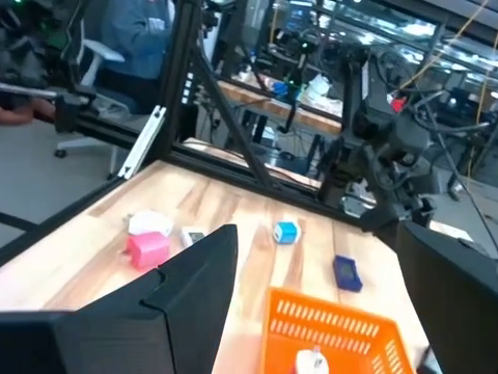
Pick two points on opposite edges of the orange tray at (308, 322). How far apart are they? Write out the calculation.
Real size ~ 14.7 cm
Edges: (264, 330), (397, 330)
Size in the image = 397 - 264 = 133 px
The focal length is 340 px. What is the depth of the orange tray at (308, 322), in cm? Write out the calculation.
Depth = focal length * real size / size in the image = 340 * 14.7 / 133 = 37.6 cm
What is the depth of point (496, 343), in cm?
6.3
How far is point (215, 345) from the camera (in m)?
0.086
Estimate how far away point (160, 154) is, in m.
0.665
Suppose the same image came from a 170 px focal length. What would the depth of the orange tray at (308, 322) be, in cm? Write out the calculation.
Depth = focal length * real size / size in the image = 170 * 14.7 / 133 = 18.8 cm
